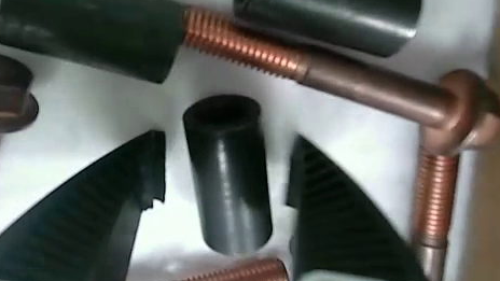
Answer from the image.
* **estimated width of the short black cylindrical sleeve at (227,193) (mm):** 17
* **the short black cylindrical sleeve at (227,193) length estimate (mm):** 37
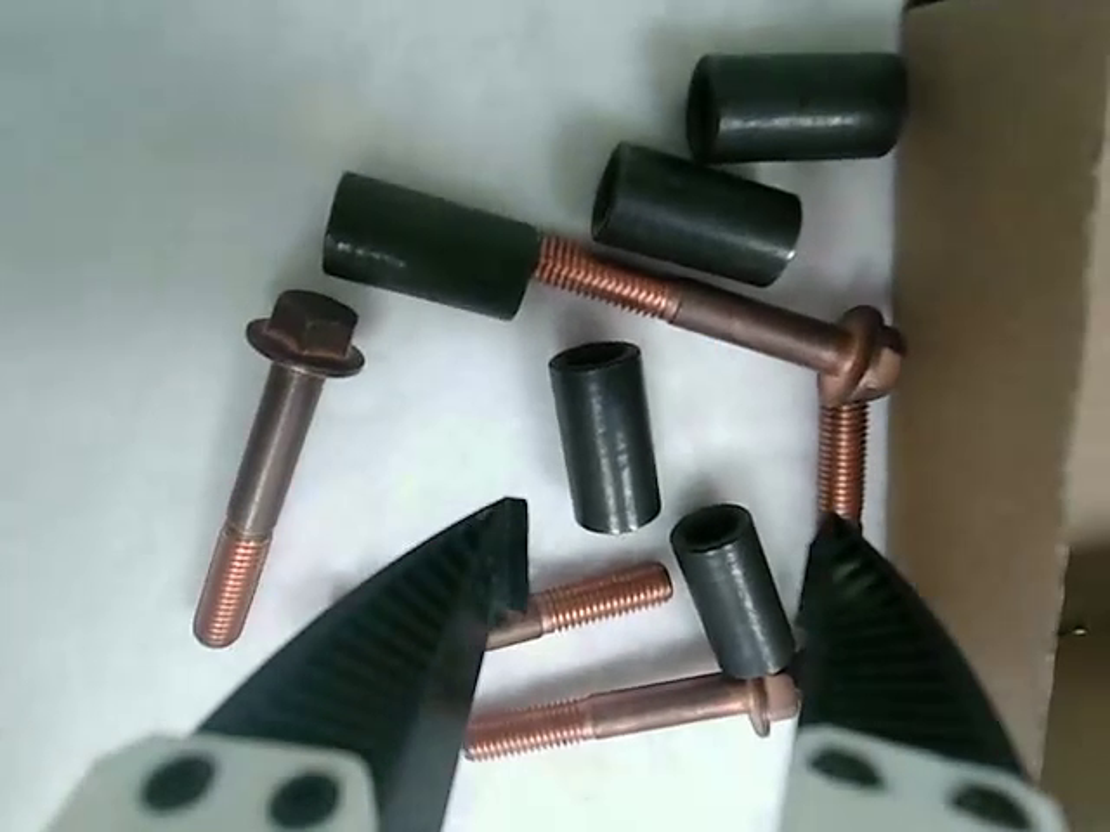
* **estimated width of the black sleeve at (737,591) (mm):** 17
* **the black sleeve at (737,591) length estimate (mm):** 38
